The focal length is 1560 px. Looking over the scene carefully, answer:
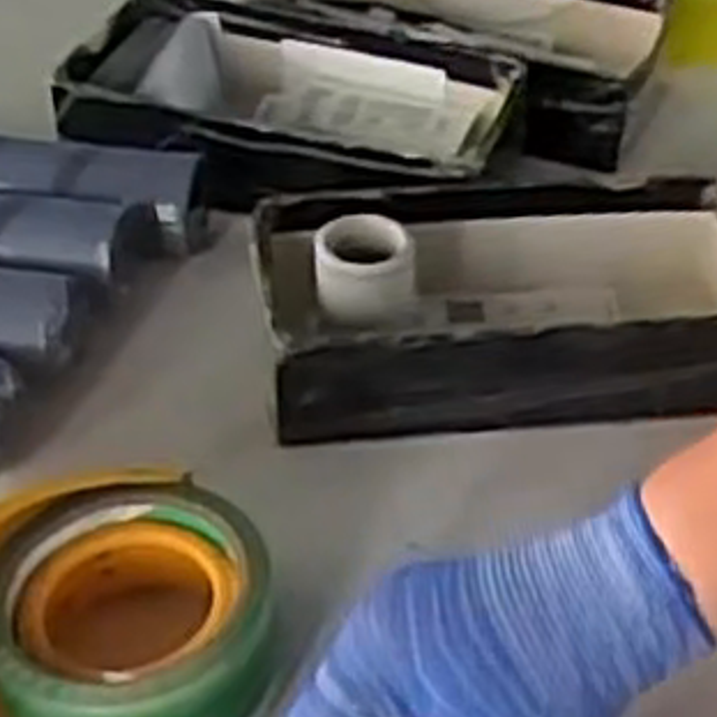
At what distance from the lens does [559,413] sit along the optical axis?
2.173 feet

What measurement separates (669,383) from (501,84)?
8.77 inches

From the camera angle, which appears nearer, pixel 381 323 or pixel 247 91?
pixel 381 323

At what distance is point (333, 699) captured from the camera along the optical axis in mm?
479

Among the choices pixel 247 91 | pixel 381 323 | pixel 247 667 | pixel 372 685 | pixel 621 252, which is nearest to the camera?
pixel 372 685

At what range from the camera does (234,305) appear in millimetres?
730

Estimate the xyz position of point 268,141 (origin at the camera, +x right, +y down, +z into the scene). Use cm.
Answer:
(-4.3, -10.4, 75.3)

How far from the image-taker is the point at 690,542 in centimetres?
45.5

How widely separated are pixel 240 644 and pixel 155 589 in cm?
7.6

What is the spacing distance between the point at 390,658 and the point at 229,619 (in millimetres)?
76

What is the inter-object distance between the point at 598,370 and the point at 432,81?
9.17 inches

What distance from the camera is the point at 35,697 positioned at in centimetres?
50.6

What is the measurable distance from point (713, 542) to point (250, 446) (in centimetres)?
25.9

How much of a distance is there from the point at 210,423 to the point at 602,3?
37.0 centimetres

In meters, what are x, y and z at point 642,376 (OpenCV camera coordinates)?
(0.120, 0.008, 0.654)

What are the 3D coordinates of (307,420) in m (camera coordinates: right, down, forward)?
(-0.020, 0.025, 0.651)

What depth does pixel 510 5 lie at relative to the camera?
0.901m

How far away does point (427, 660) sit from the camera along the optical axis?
18.36 inches

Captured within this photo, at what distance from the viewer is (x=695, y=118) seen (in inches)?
33.51

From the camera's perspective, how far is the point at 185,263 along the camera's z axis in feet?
2.463

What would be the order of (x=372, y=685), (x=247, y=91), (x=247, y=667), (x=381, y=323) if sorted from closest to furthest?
(x=372, y=685) < (x=247, y=667) < (x=381, y=323) < (x=247, y=91)

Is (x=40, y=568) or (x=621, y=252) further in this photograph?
(x=621, y=252)
